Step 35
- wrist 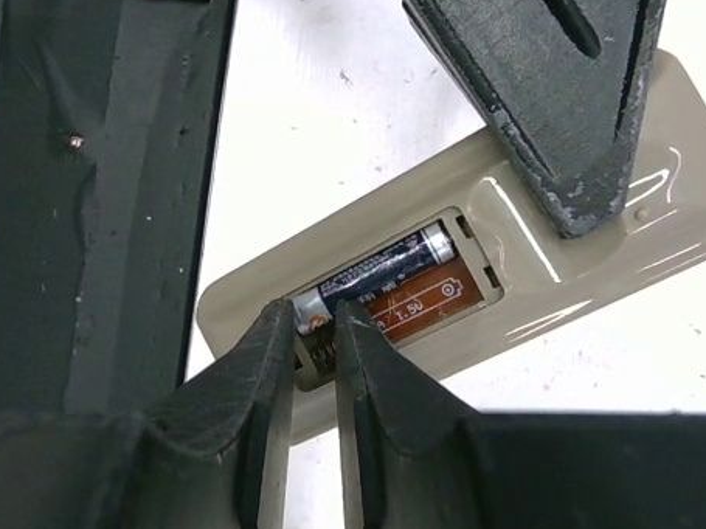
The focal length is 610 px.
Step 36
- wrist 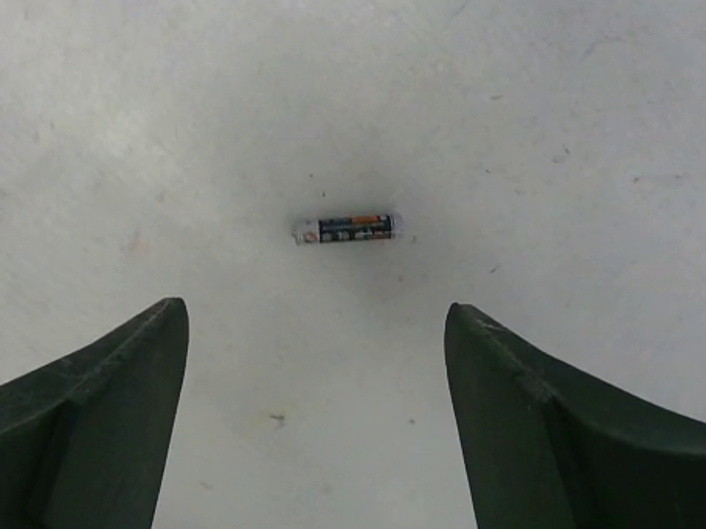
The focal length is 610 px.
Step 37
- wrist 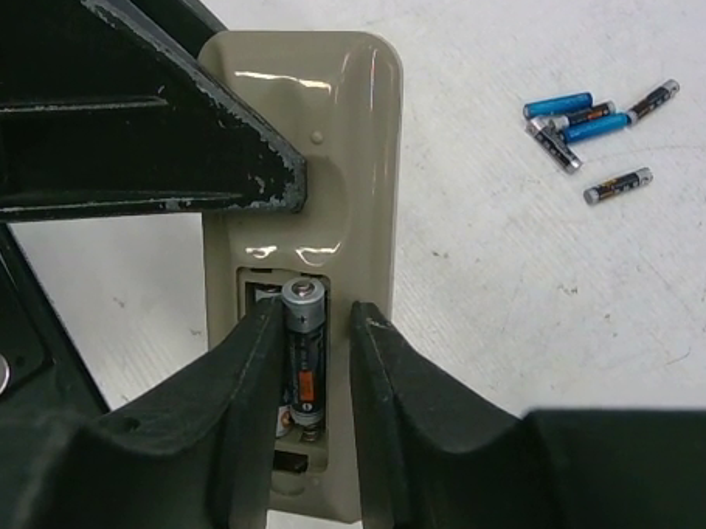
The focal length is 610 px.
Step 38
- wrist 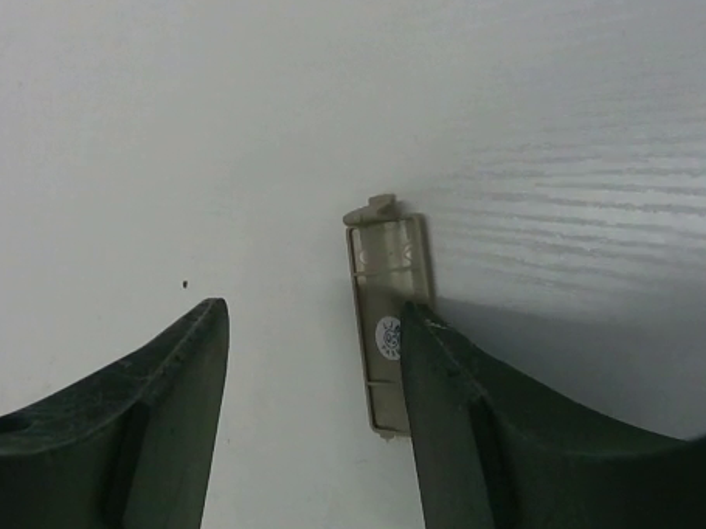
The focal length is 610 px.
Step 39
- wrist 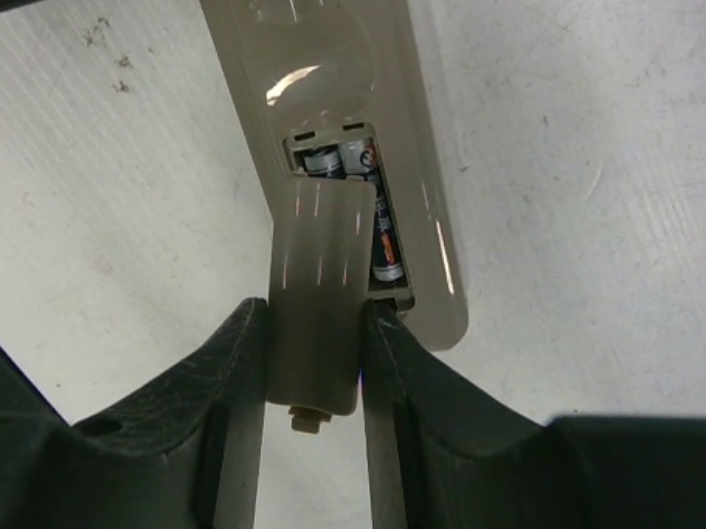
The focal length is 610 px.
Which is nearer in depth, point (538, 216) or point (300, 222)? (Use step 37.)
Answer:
point (300, 222)
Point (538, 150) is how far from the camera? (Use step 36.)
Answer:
roughly 246 mm
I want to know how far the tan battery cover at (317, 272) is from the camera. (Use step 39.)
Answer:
roughly 140 mm
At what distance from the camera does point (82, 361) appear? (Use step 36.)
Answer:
roughly 100 mm
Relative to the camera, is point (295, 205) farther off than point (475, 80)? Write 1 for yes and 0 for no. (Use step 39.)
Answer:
0
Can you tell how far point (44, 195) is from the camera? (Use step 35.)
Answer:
roughly 342 mm
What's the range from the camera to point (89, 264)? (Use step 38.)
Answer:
roughly 262 mm
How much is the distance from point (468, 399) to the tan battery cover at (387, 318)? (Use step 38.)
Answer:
roughly 68 mm
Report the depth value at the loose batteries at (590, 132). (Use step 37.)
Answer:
roughly 391 mm
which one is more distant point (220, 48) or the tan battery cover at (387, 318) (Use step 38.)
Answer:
point (220, 48)
